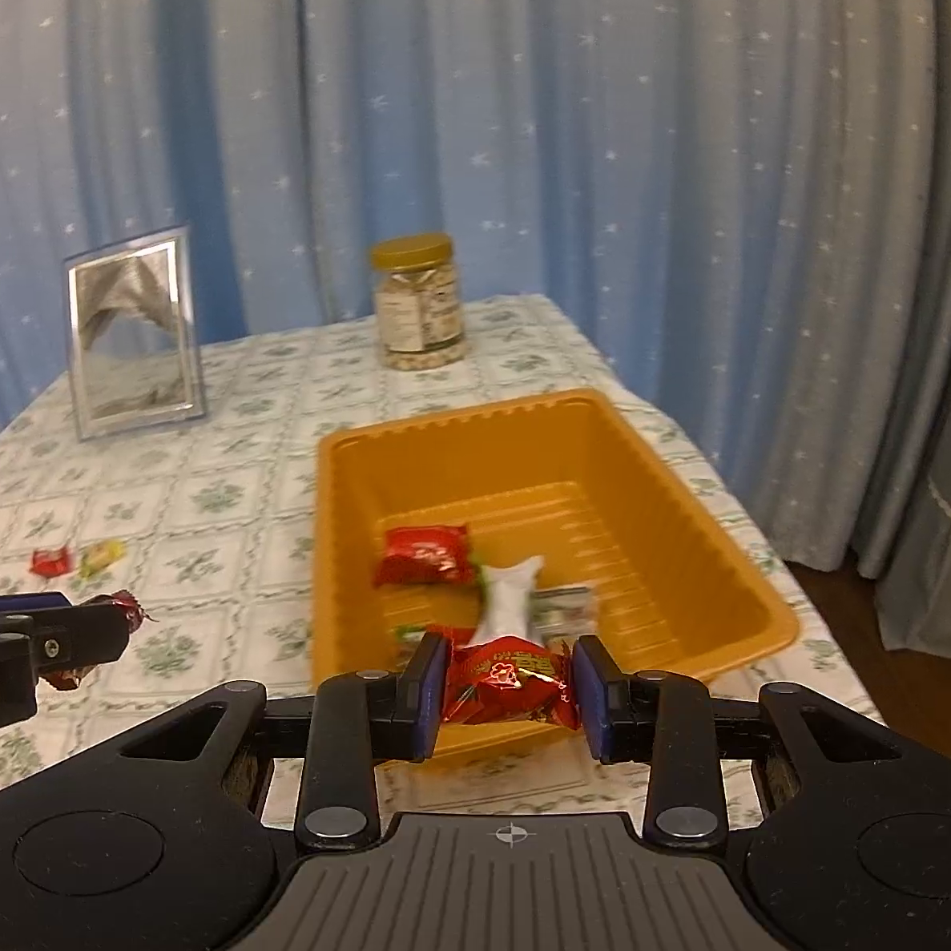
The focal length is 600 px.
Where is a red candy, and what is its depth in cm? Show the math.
Location: (416, 553)
Edges: (382, 556), (468, 554)
Apparent span = sqrt((468 - 382)^2 + (556 - 554)^2) = 86 px
Real span: about 5.3 cm
Depth = focal length * real span / apparent span = 600 * 5.3 / 86 = 37.0 cm
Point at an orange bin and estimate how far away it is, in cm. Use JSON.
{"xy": [554, 477], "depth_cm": 46.0}
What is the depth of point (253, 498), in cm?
47.2
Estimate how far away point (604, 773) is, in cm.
26.5
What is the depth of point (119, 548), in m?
0.42
